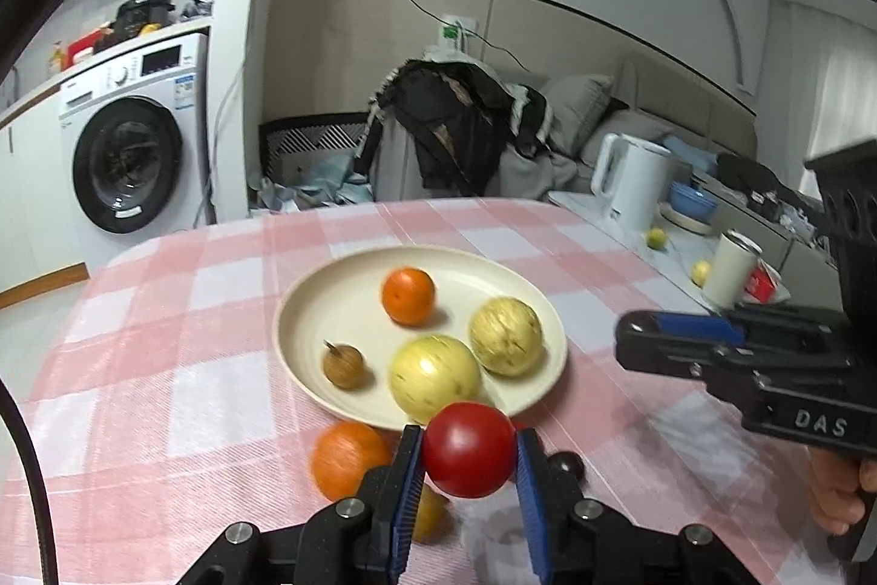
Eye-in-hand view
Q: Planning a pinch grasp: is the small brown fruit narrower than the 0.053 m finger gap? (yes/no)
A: Yes.
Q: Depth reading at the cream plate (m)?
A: 0.27
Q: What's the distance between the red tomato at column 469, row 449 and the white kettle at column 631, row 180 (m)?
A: 0.89
